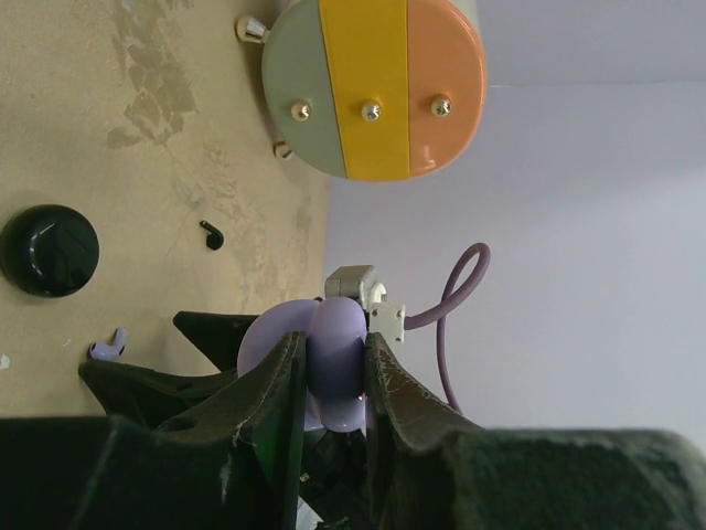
camera-to-lilac charging case near [331, 387] distance (centimeters): 13.8
direct distance the lilac charging case near [331, 387]–the point at [263, 239] (centimeters): 41.9
the point at [560, 51]/the point at [263, 239] farther from lens: point at [560, 51]
depth order the point at [535, 183] vs the point at [121, 204] - farther: point at [535, 183]
viewer distance to the point at [516, 160] (centimeters): 82.2
